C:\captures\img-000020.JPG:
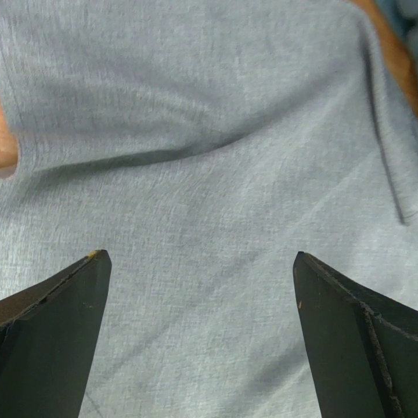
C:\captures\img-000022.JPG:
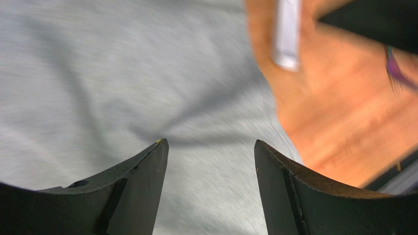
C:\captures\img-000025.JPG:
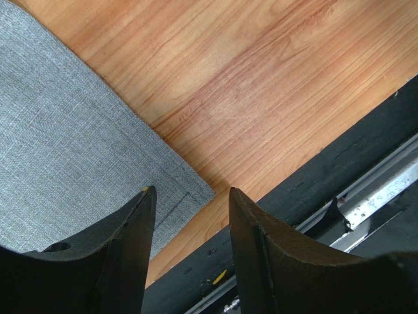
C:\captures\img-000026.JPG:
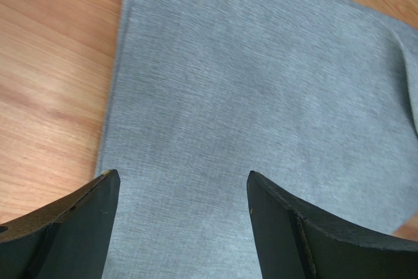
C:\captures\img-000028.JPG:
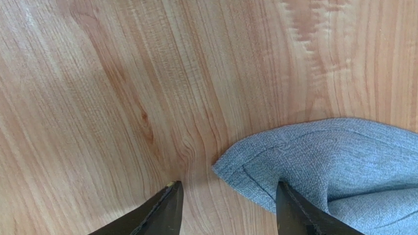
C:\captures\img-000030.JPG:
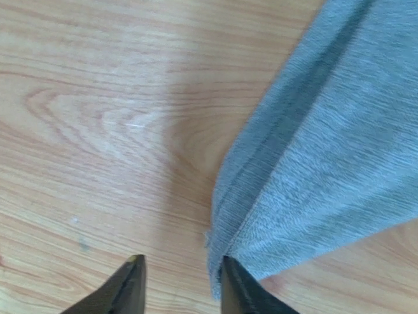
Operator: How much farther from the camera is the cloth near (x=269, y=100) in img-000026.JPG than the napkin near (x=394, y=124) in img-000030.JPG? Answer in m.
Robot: 0.066
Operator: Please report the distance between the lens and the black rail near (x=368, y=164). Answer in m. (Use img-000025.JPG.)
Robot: 0.179
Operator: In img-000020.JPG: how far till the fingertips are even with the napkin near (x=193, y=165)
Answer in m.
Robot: 0.138
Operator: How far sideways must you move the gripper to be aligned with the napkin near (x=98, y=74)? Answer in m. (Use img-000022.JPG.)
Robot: left: 0.130
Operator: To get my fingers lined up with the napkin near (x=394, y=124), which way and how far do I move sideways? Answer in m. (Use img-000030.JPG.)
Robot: right: 0.084
